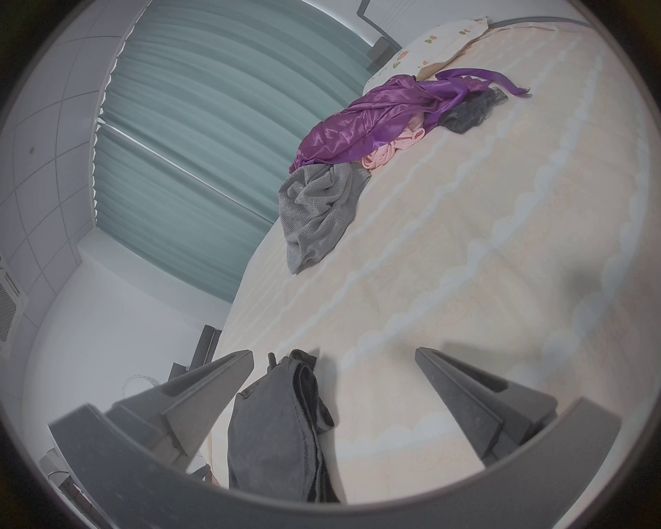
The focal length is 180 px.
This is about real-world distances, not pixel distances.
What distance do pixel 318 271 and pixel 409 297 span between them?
0.174 m

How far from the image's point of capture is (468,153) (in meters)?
0.140

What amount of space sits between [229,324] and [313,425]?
0.913 m

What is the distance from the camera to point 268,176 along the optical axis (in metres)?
1.364

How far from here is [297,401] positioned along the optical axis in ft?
0.459

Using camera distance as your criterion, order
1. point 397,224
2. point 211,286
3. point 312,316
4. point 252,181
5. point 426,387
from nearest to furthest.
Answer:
point 426,387
point 397,224
point 312,316
point 252,181
point 211,286

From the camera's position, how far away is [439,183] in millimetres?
161

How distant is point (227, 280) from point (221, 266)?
10.85 inches

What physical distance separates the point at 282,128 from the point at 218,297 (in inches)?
95.03

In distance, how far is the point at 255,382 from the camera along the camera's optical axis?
261 mm

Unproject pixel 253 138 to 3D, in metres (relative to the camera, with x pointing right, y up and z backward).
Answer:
(-0.594, 0.979, -1.147)

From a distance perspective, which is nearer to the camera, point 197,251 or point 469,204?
point 469,204

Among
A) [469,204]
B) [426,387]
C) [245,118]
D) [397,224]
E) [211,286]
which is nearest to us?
[426,387]

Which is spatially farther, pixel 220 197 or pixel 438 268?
pixel 220 197

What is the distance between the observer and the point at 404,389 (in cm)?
10.2

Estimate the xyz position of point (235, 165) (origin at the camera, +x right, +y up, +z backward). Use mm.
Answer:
(-789, 830, -1267)

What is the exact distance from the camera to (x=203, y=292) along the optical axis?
7.483 ft

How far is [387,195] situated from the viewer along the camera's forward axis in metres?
0.234

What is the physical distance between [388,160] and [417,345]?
296mm

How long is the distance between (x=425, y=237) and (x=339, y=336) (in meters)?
0.130

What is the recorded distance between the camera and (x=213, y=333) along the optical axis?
211.3 cm

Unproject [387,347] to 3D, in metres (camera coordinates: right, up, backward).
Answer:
(0.046, -0.065, -0.130)
